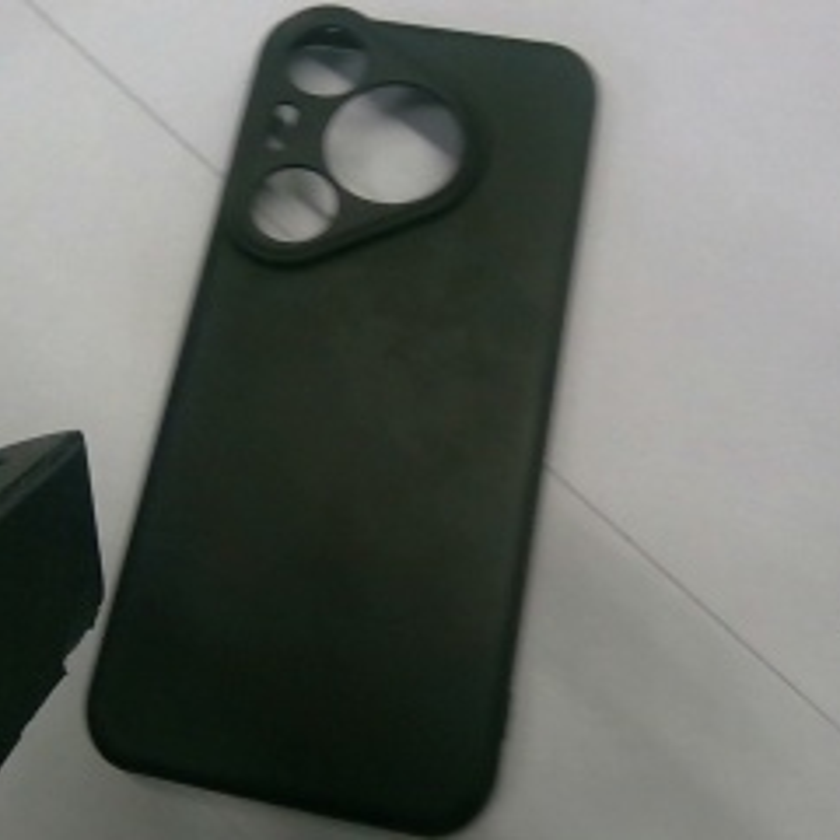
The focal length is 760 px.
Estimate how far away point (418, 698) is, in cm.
14.2
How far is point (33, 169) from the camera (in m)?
0.177
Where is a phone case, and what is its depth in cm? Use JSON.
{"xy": [302, 677], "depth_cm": 14.3}
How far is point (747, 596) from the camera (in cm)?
14.8
